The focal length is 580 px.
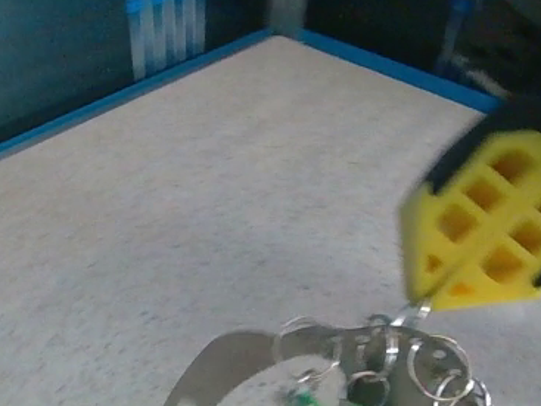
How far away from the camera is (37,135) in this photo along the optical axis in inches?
24.33

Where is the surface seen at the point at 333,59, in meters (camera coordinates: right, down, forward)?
(0.085, -0.194, 0.811)

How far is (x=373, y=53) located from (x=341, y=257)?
45.4 centimetres

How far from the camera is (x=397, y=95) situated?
74.2 cm

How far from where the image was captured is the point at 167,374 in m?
0.38

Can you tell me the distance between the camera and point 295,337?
0.677 ft

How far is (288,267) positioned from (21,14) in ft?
1.20

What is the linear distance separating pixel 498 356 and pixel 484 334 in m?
0.02

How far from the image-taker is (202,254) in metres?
0.48

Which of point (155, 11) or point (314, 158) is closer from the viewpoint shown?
point (314, 158)

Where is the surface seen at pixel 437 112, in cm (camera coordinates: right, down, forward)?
(19.9, -10.6, 71.5)

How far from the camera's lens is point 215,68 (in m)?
0.76

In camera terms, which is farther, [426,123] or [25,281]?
[426,123]

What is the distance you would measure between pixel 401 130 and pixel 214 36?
310mm

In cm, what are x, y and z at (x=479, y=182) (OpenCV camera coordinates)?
(6.4, -0.6, 18.2)

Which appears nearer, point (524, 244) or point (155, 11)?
point (524, 244)

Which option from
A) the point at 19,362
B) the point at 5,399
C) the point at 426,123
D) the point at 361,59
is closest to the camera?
the point at 5,399

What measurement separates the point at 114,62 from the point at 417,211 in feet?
1.92

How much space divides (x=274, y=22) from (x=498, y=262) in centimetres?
77.5

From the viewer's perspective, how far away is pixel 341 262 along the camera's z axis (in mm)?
489

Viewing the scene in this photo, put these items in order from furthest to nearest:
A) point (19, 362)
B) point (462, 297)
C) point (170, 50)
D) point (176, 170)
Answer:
point (170, 50) > point (176, 170) > point (19, 362) > point (462, 297)

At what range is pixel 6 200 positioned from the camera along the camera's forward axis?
51.5 cm

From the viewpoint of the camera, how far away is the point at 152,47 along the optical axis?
2.406 feet
